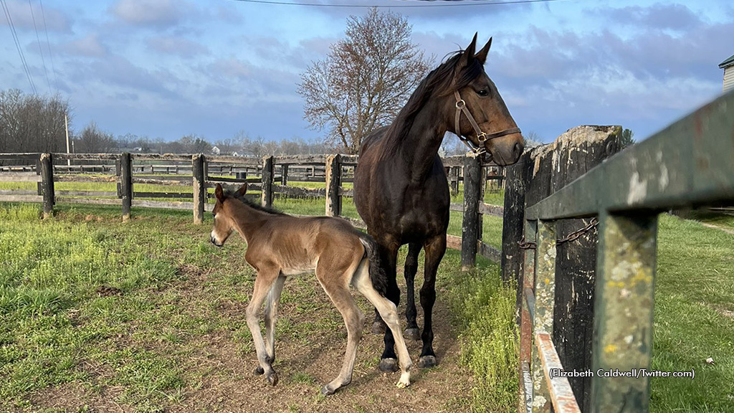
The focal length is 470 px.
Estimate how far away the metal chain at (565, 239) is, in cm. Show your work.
Endpoints: (518, 244), (597, 224)
Actual size ≈ 32.9 cm
Size in the image = √((597 − 518)² + (244 − 224)²) = 81 px
Depth = focal length × actual size ÷ size in the image = 470 × 32.9 ÷ 81 = 190.9 cm
